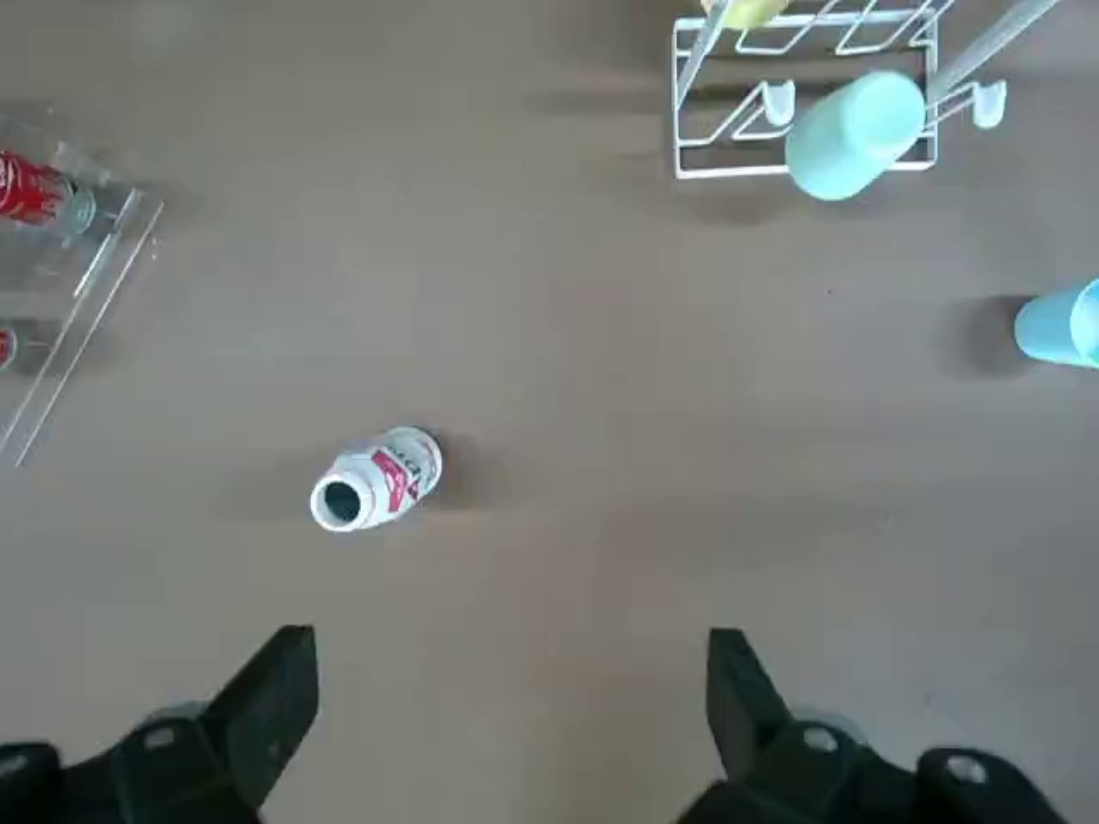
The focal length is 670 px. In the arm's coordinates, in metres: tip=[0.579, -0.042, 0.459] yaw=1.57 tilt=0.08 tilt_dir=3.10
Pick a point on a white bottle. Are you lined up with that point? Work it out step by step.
White bottle: pixel (380, 479)
Spot straight below the gripper: (550, 450)
Offset right in the picture ≈ -0.114 m
Offset up in the picture ≈ -0.004 m
Picture right, in the arm's axes = (cos(yaw), sin(yaw)) = (cos(1.57), sin(1.57)) = (0.001, 1.000)
Picture up, in the arm's axes = (-sin(yaw), cos(yaw)) = (-1.000, 0.001)
Move = offset right × picture right + offset up × picture up = -0.114 × (0.001, 1.000) + (-0.004) × (-1.000, 0.001) = (0.004, -0.114) m
Target = tip + move = (0.579, -0.042) + (0.004, -0.114) = (0.583, -0.156) m
Length of the move = √(0.004² + (-0.114)²) = 0.114 m
Lined up (within 0.02 m)? 0.114 ≥ 0.02, so no
